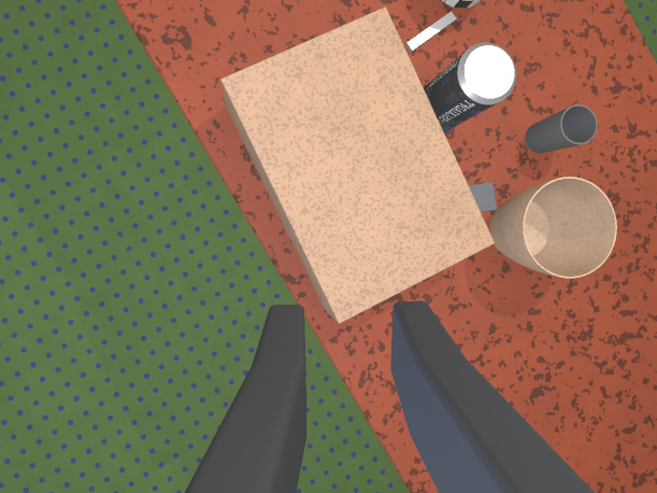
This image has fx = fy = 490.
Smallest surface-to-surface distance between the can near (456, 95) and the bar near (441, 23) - 4cm
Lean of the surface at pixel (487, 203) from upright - 90°
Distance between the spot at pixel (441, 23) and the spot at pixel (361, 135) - 20cm
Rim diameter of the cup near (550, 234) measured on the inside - 9cm
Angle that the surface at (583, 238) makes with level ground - 82°
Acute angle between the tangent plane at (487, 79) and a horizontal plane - 0°
